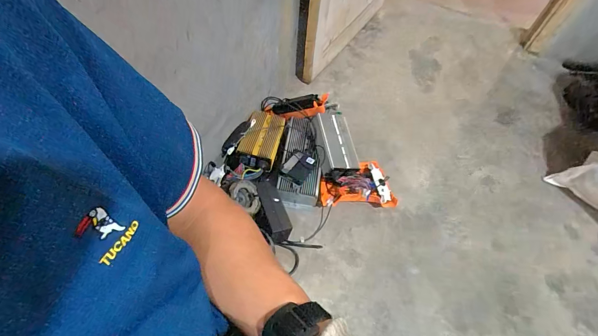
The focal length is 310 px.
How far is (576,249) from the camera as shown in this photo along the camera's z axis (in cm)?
99.0

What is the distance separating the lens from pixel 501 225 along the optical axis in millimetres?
1037

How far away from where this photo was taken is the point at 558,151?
3.881ft

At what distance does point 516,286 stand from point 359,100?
84.6 cm

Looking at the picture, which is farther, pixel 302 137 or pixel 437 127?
pixel 437 127

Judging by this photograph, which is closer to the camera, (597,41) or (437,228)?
(437,228)

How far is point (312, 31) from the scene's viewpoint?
116.5cm

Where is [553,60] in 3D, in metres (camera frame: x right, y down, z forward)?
(1.188, -0.501, 1.439)

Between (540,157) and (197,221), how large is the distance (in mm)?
1336

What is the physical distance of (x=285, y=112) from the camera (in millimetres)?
1146

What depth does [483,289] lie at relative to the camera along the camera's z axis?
3.010 feet

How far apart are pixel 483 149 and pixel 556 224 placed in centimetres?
34.3

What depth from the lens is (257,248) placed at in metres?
0.30

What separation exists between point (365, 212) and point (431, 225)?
8.98 inches

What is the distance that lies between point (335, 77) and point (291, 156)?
56.5 centimetres

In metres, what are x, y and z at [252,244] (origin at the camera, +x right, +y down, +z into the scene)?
(-0.046, 0.076, 0.305)

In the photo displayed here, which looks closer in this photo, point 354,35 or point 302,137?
point 302,137

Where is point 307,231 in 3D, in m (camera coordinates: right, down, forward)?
(0.028, 0.203, 0.983)

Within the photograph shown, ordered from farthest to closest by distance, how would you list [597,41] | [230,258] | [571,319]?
[597,41] > [571,319] > [230,258]

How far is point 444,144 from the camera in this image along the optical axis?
1.20 metres

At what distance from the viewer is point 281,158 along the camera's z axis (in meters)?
1.02

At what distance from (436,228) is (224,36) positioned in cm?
87.6

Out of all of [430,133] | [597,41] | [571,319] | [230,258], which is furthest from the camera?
[597,41]
